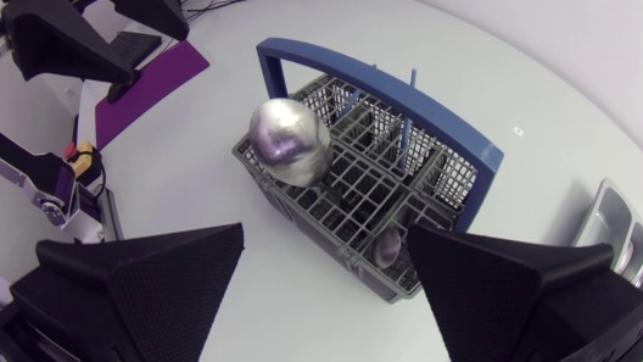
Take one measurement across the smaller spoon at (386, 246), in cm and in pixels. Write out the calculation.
Real size ~ 3.2 cm
Endpoints: (377, 266), (397, 226)
Apparent size = sqrt((397 - 377)**2 + (266 - 226)**2) = 45 px
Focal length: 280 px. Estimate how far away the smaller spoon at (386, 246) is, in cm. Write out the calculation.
Depth = focal length * real size / apparent size = 280 * 3.2 / 45 = 19.9 cm
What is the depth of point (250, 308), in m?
0.29
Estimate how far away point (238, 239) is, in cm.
9.7
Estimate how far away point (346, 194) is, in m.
0.23
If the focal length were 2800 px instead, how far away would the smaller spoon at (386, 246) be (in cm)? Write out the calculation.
Depth = focal length * real size / apparent size = 2800 * 3.2 / 45 = 199.1 cm
